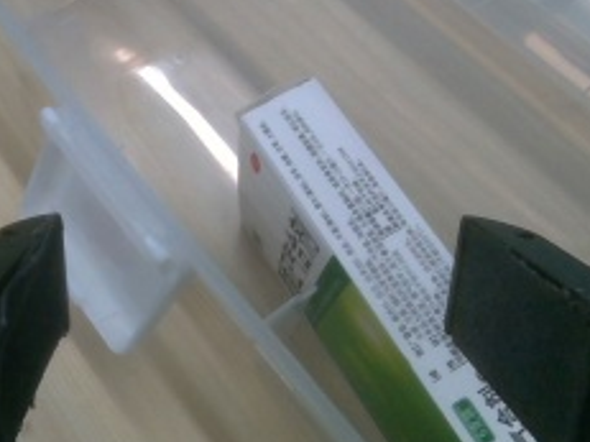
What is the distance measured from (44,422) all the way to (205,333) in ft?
0.246

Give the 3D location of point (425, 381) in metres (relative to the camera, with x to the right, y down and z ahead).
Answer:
(0.031, 0.040, 0.144)

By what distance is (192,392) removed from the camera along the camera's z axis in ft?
0.738

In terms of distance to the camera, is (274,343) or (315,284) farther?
(274,343)

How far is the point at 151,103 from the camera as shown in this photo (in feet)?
0.885

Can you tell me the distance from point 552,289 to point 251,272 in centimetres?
17.3

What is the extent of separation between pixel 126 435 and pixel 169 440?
1.8 cm

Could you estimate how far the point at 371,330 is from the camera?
15.8 centimetres

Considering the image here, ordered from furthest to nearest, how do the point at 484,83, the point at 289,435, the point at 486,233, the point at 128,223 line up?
1. the point at 484,83
2. the point at 289,435
3. the point at 128,223
4. the point at 486,233

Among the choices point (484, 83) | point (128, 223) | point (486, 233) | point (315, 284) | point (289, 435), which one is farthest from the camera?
point (484, 83)

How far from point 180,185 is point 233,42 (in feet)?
0.278

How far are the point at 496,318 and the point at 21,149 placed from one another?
0.777ft

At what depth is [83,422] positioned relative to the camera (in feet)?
0.709

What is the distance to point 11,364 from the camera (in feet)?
0.229

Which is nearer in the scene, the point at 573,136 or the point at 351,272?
the point at 351,272

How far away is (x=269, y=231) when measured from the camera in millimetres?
205

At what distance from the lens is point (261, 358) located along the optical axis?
233 mm

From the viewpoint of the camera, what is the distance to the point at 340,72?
285 mm

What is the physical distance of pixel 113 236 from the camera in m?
0.169

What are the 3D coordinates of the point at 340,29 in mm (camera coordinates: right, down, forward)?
(23, -100, 294)

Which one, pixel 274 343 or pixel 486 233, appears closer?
pixel 486 233

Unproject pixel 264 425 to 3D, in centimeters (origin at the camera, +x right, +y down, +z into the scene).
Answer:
(-1.3, 8.1, 22.4)

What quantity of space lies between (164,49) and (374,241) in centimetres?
18.1
